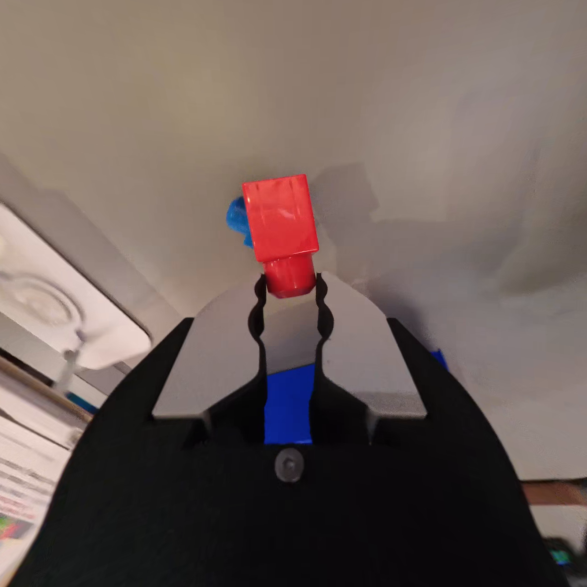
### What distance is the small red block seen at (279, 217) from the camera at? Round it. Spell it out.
twelve centimetres

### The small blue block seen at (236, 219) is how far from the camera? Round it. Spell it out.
nineteen centimetres

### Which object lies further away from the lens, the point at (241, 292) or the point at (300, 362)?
the point at (300, 362)

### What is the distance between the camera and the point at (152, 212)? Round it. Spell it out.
twenty-three centimetres

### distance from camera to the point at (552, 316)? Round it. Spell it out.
twenty-four centimetres

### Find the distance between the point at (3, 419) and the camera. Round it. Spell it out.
nineteen centimetres

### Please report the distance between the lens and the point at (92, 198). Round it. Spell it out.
twenty-two centimetres

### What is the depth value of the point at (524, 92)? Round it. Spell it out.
fifteen centimetres

